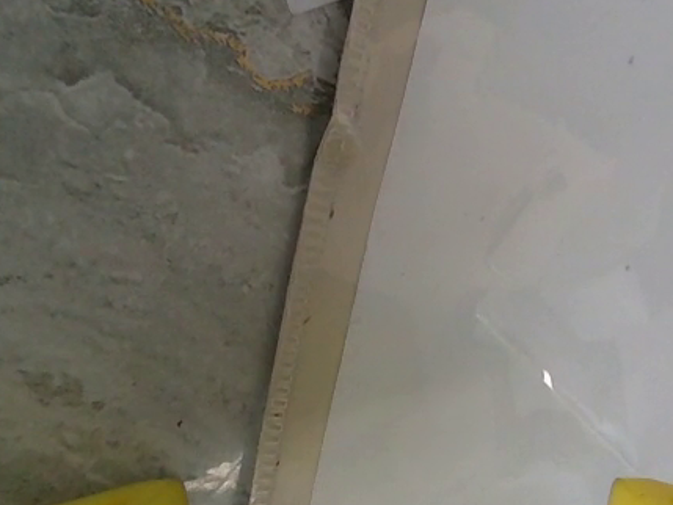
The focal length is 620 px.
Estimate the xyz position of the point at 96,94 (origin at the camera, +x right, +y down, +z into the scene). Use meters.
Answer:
(-0.030, -0.020, 0.080)

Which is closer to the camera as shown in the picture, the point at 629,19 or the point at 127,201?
the point at 127,201

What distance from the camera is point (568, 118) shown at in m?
0.109

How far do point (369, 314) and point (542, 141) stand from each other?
0.044 m

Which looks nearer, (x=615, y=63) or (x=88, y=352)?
(x=88, y=352)

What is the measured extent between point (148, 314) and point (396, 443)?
1.91 inches

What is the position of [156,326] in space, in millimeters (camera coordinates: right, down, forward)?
(-25, 11, 88)

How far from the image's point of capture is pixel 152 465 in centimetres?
9.2

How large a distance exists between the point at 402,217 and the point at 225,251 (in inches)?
1.13

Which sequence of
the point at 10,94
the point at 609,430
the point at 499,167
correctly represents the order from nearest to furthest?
the point at 10,94, the point at 499,167, the point at 609,430

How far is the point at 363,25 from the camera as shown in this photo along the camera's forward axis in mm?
91

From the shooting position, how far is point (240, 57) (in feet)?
0.283

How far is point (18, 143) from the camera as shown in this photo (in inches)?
3.08

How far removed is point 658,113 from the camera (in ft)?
0.384

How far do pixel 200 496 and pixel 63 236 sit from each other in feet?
0.145

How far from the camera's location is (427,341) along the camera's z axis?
10.6cm

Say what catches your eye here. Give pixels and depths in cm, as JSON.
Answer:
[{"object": "pale glossy panel", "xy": [585, 218], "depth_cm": 11.5}, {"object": "tan strip", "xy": [327, 265], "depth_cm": 9.6}]

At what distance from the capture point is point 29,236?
0.263 feet
